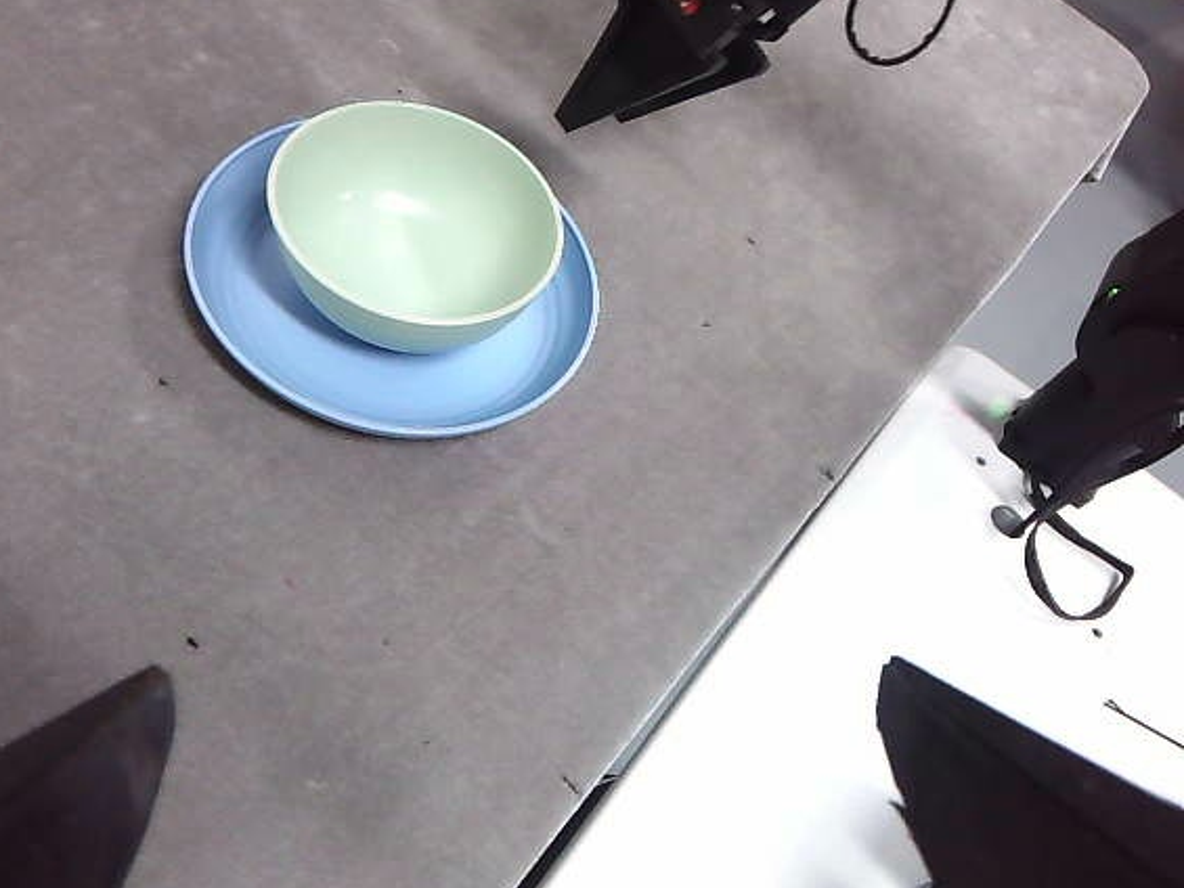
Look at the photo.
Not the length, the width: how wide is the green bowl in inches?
5.3 in

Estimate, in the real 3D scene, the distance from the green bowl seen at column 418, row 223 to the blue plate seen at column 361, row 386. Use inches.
4.4 in

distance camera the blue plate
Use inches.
17.4 in

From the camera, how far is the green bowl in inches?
19.9 in

